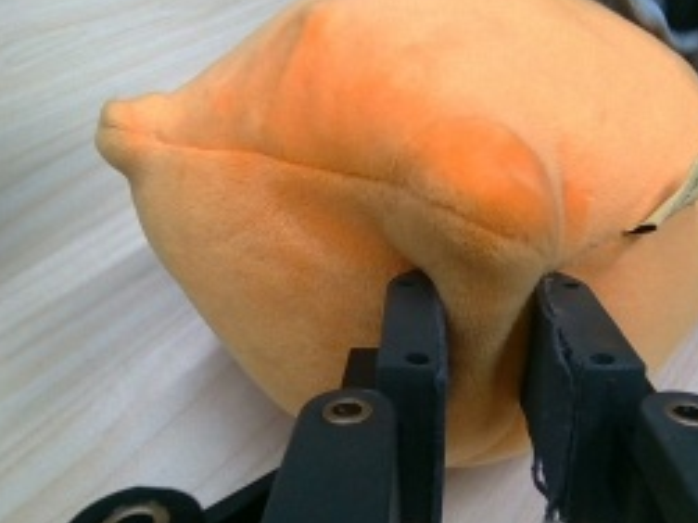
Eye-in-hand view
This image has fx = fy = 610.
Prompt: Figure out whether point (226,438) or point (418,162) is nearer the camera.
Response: point (418,162)

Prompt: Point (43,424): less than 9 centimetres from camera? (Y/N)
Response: N

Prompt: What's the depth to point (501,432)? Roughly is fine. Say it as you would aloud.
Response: eleven centimetres

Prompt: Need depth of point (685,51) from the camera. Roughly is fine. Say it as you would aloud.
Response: nineteen centimetres

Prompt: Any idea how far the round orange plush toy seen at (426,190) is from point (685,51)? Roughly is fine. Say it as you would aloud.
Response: fifteen centimetres

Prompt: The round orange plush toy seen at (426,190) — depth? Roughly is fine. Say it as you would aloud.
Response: nine centimetres

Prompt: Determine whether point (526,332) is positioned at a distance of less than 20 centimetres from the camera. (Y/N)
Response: Y

